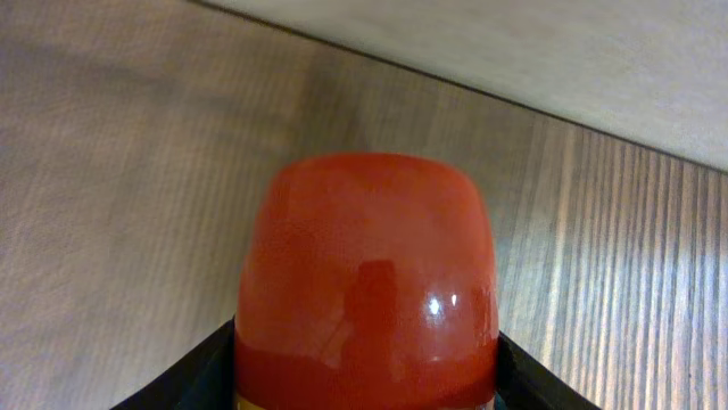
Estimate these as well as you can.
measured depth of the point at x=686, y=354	16.1 centimetres
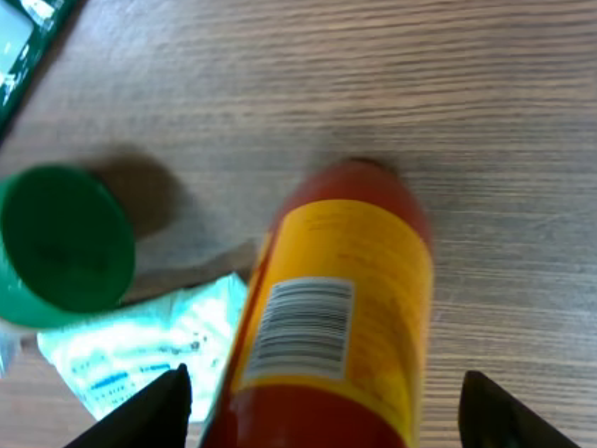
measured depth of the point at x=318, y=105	18.3 centimetres
